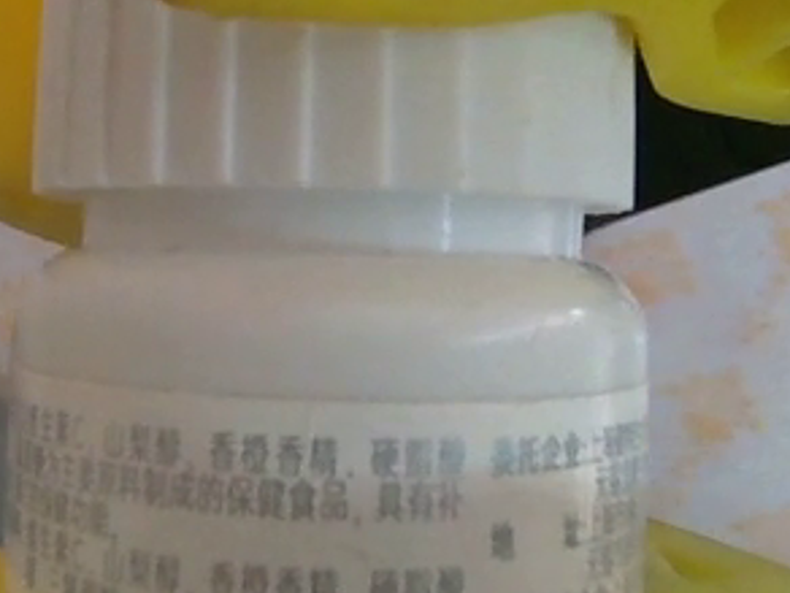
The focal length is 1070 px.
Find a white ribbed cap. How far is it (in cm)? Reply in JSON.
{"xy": [331, 117], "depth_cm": 6.0}
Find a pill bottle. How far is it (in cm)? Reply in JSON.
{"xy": [326, 429], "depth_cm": 5.8}
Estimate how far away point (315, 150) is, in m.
0.060
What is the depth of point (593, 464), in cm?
6.4
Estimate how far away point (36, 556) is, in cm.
6.5
